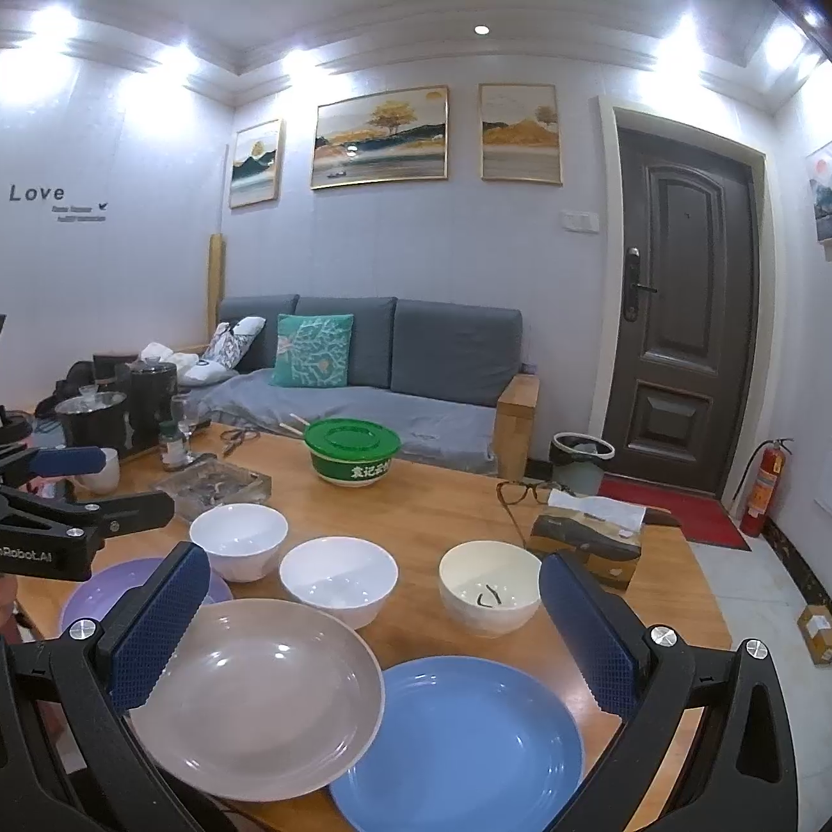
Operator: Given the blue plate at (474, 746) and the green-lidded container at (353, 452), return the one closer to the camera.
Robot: The nearer one is the blue plate.
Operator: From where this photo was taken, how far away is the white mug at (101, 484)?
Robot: Estimated at 567 mm.
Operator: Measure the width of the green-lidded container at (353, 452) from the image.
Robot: Around 146 mm, I'd say.
